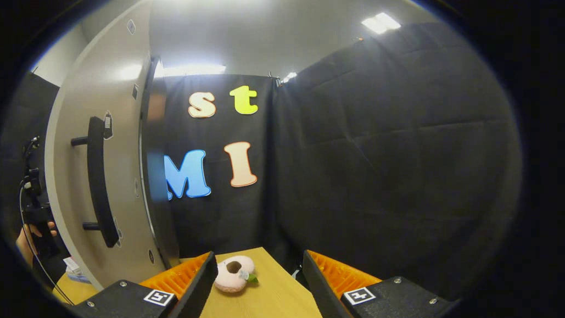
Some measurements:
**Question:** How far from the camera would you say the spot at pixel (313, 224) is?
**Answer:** 81.8 cm

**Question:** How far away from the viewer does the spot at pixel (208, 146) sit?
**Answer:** 92.6 cm

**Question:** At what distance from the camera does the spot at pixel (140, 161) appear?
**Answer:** 31.1 cm

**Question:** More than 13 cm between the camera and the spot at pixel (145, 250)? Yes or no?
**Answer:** yes

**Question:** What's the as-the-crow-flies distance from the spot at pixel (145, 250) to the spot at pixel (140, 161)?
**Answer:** 23.2 cm

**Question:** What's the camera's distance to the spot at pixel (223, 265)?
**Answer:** 50.8 cm

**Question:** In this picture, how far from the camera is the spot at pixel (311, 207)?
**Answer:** 85.0 cm

